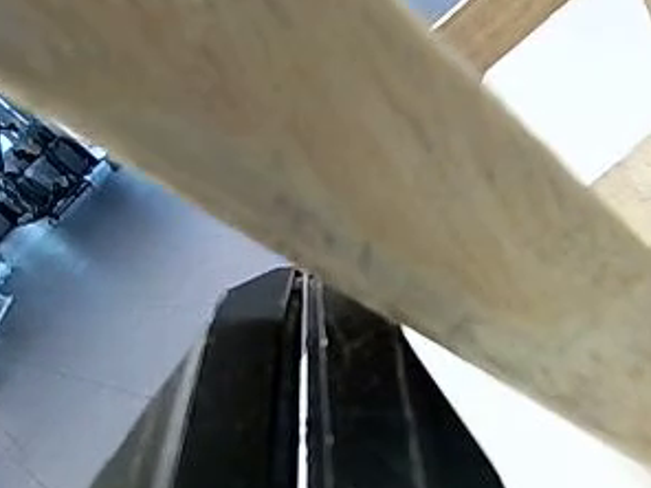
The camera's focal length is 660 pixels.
Taking depth into account, what's the distance between the spot at pixel 203,348 and the spot at pixel 601,297? -> 43 mm
Taking depth into account, what's the distance between the spot at pixel 555,344 and the spot at pixel 482,275? -> 13 mm
Taking depth into account, what's the distance between the spot at pixel 328,225 and the spot at pixel 271,339? -> 16 mm
Along the viewing direction, how far away is the spot at pixel 203,348? -> 71 mm
Camera-to-spot at pixel 601,297 range? -> 72 mm
